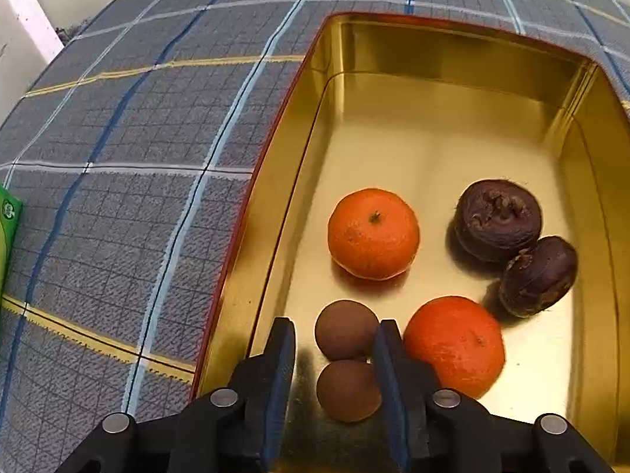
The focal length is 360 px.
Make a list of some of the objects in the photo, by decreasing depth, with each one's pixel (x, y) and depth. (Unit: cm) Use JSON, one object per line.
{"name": "small dark brown fruit", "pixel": [494, 220], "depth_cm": 14.4}
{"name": "small orange fruit", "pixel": [373, 234], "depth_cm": 13.7}
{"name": "small dark brown fruit", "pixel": [345, 329], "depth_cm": 12.7}
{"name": "small dark brown fruit", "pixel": [539, 275], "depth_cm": 12.1}
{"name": "small dark brown fruit", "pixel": [348, 391], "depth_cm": 11.9}
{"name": "small orange fruit", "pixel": [463, 343], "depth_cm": 11.0}

